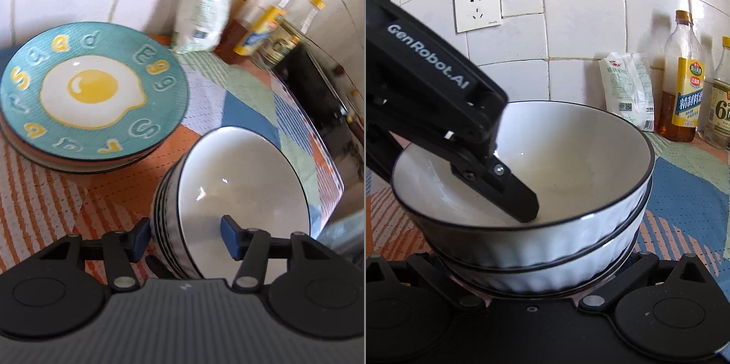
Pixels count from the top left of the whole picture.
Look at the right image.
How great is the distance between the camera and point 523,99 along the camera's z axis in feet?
1.25

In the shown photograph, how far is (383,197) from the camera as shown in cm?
21.3

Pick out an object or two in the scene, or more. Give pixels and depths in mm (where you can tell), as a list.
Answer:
- yellow label [683, 84]: 272 mm
- top bowl [563, 145]: 136 mm
- white bag [627, 90]: 309 mm
- clear bottle [722, 95]

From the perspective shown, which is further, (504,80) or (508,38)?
(504,80)

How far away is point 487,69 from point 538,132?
29.6 centimetres

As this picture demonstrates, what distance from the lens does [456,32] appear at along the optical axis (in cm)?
29.4

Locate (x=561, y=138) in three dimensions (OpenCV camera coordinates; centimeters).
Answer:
(0.9, -2.8, 13.5)

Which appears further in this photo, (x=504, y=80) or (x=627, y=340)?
(x=504, y=80)

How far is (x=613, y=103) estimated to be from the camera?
1.087ft

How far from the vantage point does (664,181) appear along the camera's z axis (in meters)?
0.23

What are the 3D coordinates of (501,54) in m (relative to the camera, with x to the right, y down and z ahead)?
(-0.081, -0.238, 0.329)

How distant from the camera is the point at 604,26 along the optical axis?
291 millimetres

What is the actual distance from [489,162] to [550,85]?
0.34 meters

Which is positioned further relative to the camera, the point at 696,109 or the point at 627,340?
the point at 696,109

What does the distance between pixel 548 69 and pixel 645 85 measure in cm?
17.9

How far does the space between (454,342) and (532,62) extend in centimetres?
40.0

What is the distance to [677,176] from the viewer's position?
0.24 metres

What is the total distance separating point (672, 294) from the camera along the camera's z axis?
0.169 ft
